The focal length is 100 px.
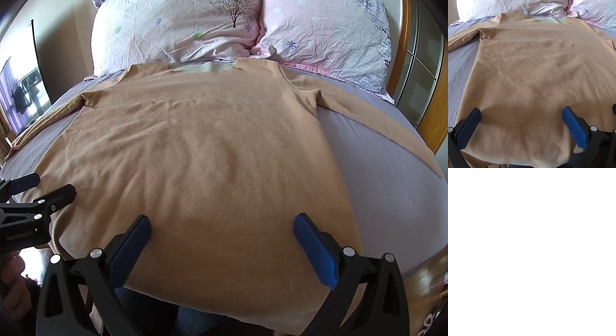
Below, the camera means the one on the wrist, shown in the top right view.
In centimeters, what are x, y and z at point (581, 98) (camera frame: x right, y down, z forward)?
(7.2, 2.2, 13.0)

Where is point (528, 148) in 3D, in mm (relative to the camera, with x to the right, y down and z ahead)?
(-2, 69, 90)

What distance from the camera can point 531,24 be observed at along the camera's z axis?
27.2 cm

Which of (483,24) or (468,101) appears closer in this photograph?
(468,101)

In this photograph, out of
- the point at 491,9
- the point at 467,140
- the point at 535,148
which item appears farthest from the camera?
the point at 491,9

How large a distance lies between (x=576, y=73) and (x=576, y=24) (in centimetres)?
29.5

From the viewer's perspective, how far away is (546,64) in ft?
0.535

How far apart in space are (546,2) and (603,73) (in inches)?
14.18

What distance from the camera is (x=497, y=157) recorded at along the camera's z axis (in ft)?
0.261

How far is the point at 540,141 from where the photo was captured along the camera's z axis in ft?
0.312

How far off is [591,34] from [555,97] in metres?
0.311

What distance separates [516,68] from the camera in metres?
0.154

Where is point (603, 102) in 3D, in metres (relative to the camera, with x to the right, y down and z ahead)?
(0.120, 0.031, 0.129)

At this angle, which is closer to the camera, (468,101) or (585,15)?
(468,101)

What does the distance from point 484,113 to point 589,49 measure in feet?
0.879

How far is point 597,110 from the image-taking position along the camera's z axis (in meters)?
0.120

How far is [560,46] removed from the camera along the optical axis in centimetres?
20.3

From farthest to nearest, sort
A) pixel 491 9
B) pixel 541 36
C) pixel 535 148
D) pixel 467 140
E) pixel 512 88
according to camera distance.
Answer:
pixel 491 9 > pixel 541 36 > pixel 512 88 > pixel 535 148 > pixel 467 140

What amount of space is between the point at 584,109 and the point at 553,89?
0.177 feet

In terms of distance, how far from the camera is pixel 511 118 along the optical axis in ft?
0.354

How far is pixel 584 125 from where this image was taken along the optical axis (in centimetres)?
7.5

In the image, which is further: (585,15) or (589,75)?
(585,15)

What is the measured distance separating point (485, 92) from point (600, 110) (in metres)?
0.172
